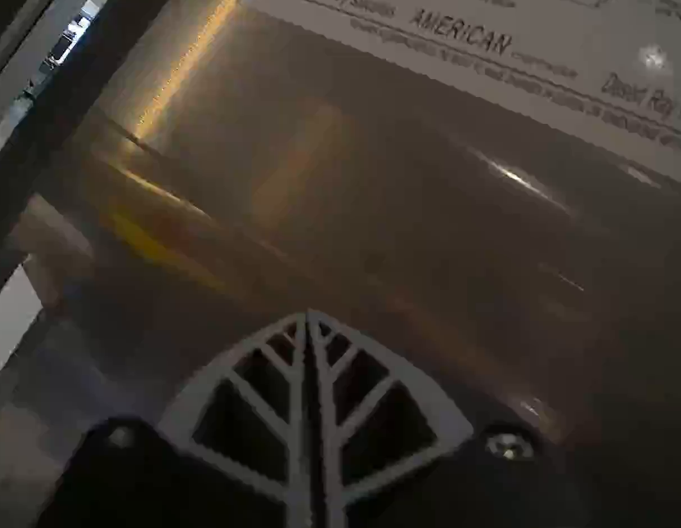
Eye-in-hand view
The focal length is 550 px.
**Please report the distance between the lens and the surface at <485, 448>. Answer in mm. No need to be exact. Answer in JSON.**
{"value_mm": 79}

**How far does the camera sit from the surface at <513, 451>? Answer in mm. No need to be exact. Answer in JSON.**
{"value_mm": 79}

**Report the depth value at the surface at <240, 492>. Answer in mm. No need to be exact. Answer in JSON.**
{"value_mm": 72}

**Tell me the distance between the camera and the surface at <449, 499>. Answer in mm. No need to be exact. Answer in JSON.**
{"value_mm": 71}

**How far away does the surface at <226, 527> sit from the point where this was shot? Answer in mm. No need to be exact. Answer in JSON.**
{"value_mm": 66}

